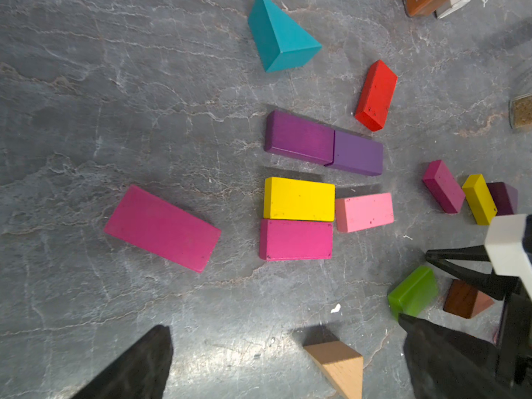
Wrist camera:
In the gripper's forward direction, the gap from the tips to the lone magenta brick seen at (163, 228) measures 64 millimetres.
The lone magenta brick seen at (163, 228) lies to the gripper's left.
